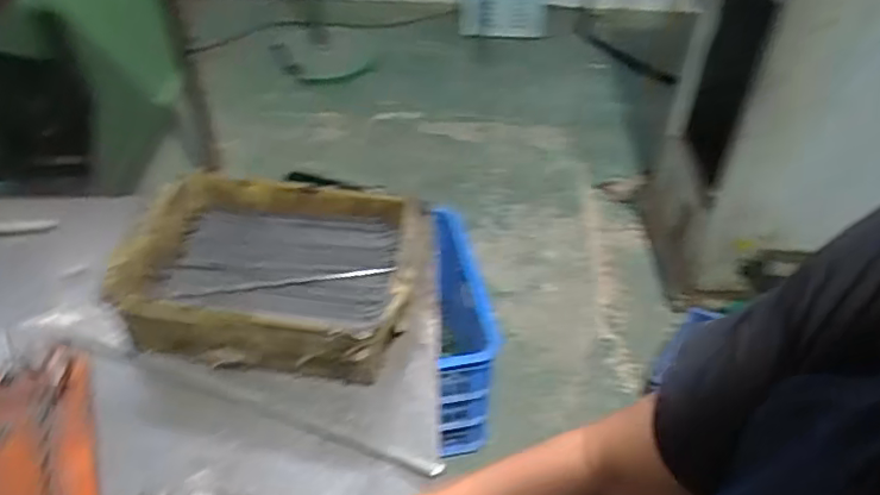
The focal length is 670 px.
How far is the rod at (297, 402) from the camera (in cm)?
54.8
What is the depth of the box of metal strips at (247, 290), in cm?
61.2
